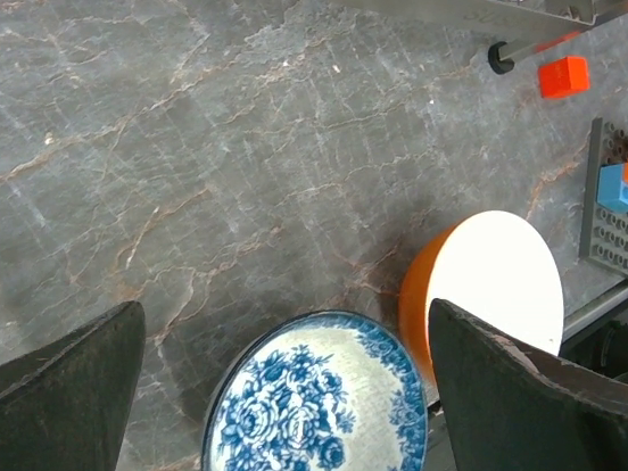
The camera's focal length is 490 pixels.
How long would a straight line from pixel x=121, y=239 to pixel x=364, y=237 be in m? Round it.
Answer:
0.14 m.
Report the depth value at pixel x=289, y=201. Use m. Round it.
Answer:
0.28 m.
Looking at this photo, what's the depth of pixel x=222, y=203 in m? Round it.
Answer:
0.26 m.
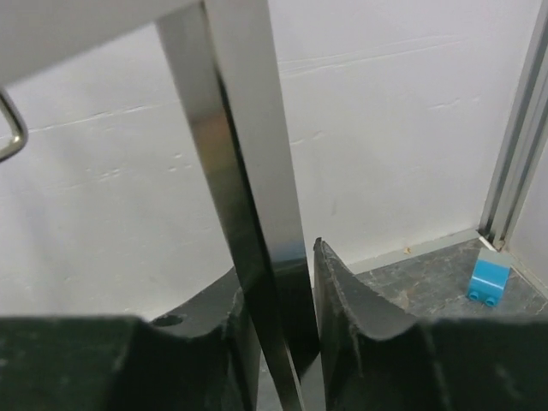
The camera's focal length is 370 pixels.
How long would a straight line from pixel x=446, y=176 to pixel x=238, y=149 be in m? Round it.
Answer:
0.40 m.
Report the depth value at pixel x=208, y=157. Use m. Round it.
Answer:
0.07 m.
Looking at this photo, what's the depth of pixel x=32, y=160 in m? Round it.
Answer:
0.30 m.
